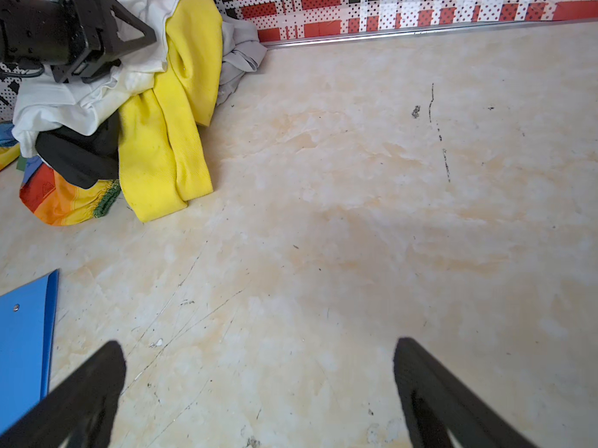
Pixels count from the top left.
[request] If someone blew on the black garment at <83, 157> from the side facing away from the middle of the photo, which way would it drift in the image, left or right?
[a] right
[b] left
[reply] [a]
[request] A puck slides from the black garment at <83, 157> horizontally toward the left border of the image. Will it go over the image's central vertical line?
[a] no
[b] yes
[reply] [a]
